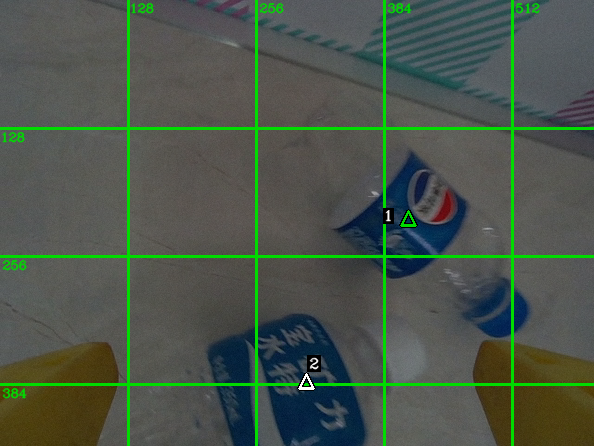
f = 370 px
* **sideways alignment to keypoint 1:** 5 centimeters to the right
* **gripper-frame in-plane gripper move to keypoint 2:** 0 centimeters to the right and 3 centimeters down
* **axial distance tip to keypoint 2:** 2 centimeters
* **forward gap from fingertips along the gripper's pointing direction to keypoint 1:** 8 centimeters
